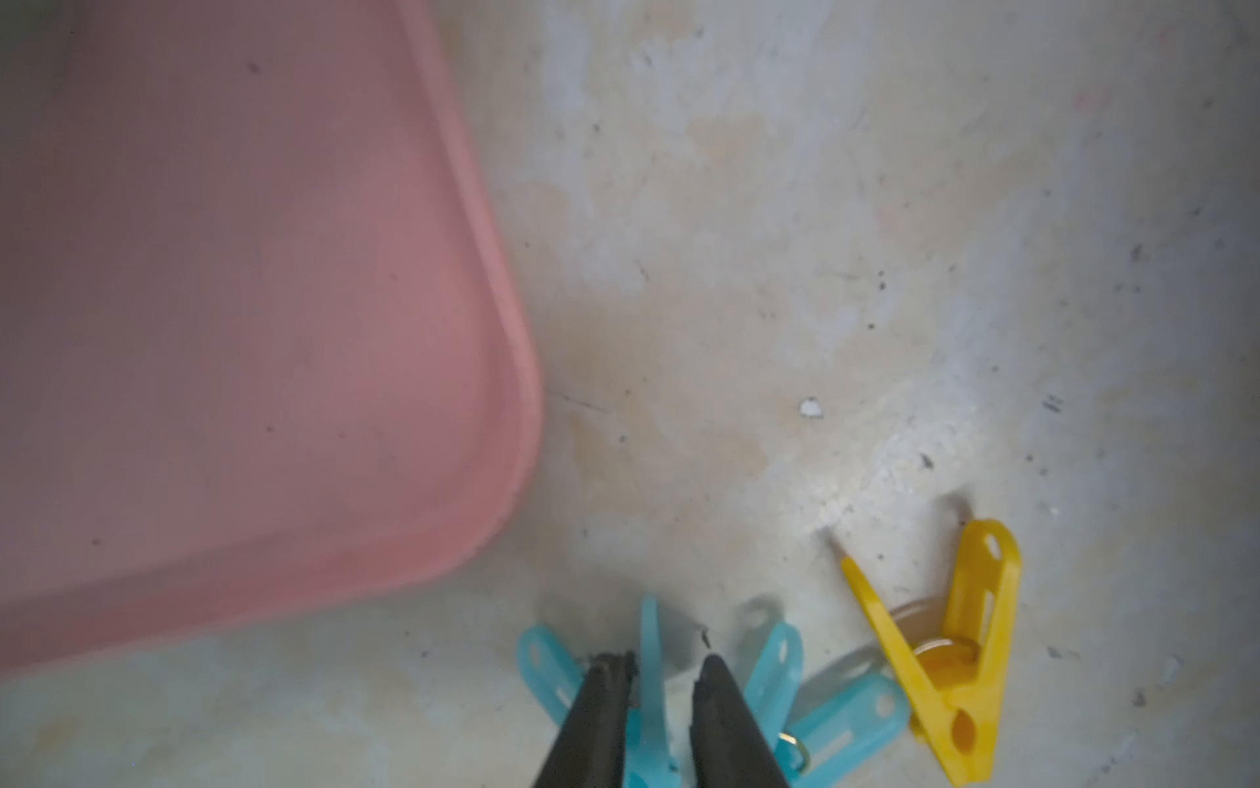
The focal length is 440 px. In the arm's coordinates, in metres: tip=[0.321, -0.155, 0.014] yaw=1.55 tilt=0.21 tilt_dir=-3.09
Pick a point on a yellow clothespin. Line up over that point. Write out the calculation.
Yellow clothespin: pixel (951, 674)
Where the gripper would land: (644, 664)
Gap right in the picture ≈ 0.061 m
Gap up in the picture ≈ 0.003 m
Picture right, in the arm's axes = (cos(yaw), sin(yaw)) = (cos(1.55), sin(1.55)) = (0.021, 1.000)
Picture up, in the arm's axes = (-sin(yaw), cos(yaw)) = (-1.000, 0.021)
Move = gap right × picture right + gap up × picture up = 0.061 × (0.021, 1.000) + 0.003 × (-1.000, 0.021) = (-0.002, 0.061) m
New position = tip + move = (0.321, -0.155) + (-0.002, 0.061) = (0.319, -0.094) m
Length of the move = √((-0.002)² + 0.061²) = 0.061 m
Lined up to begin with (within 0.02 m)? 0.061 ≥ 0.02, so no
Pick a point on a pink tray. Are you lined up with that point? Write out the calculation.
Pink tray: pixel (273, 389)
Where the gripper would land: (644, 664)
Gap right in the picture ≈ -0.069 m
Gap up in the picture ≈ 0.057 m
Picture right, in the arm's axes = (cos(yaw), sin(yaw)) = (cos(1.55), sin(1.55)) = (0.021, 1.000)
Picture up, in the arm's axes = (-sin(yaw), cos(yaw)) = (-1.000, 0.021)
Move = gap right × picture right + gap up × picture up = -0.069 × (0.021, 1.000) + 0.057 × (-1.000, 0.021) = (-0.058, -0.068) m
New position = tip + move = (0.321, -0.155) + (-0.058, -0.068) = (0.263, -0.223) m
Length of the move = √((-0.058)² + (-0.068)²) = 0.089 m
Lined up (within 0.02 m)? 0.089 ≥ 0.02, so no
